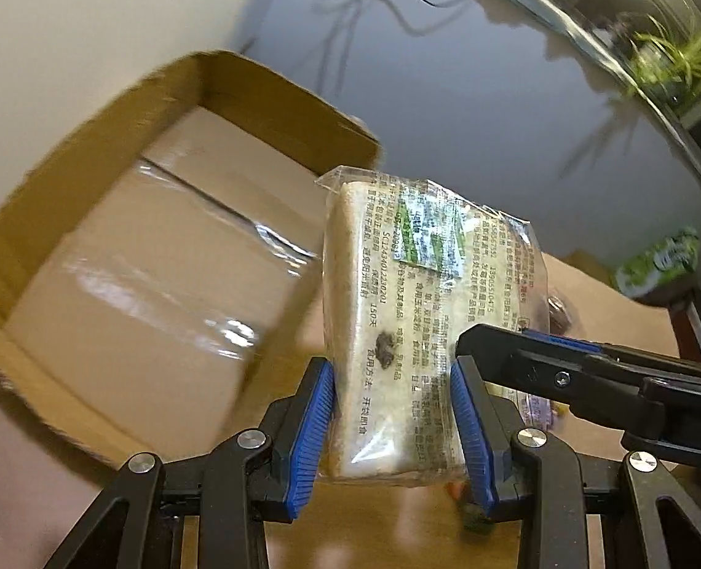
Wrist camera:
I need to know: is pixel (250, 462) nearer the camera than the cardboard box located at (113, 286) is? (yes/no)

yes

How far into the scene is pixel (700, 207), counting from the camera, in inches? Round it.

about 26 inches

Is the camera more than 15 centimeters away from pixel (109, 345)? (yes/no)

yes

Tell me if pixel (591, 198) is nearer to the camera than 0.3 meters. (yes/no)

no

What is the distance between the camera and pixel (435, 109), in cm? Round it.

about 66 centimeters

